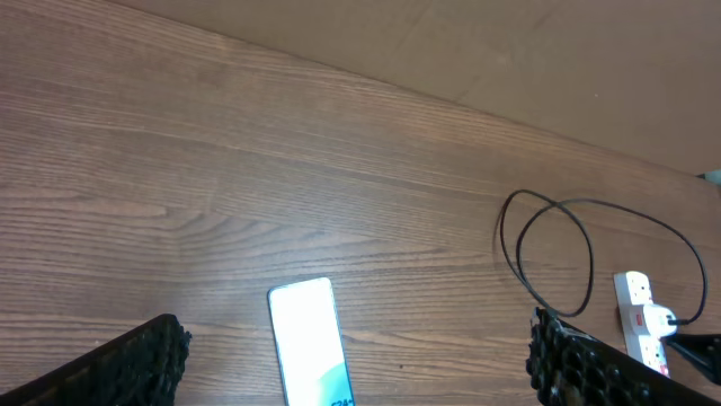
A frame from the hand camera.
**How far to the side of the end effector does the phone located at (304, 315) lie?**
2.6 inches left

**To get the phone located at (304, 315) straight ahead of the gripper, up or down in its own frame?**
down

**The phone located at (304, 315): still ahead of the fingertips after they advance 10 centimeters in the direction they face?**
yes

